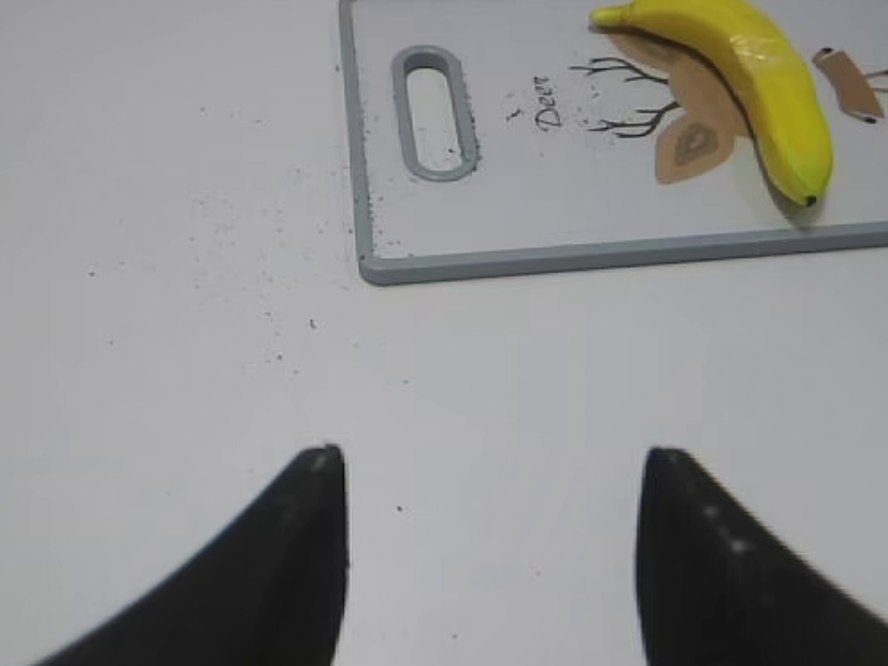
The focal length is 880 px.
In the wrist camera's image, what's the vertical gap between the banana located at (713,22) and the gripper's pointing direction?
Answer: 1.4 inches up.
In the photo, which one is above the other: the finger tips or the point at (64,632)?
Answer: The finger tips.
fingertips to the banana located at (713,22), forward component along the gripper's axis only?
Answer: 15.9 inches.
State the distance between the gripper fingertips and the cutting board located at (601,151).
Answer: 14.6 inches.
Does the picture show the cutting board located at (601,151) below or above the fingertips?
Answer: Above.
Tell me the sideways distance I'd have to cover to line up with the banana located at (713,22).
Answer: 4.9 inches right.
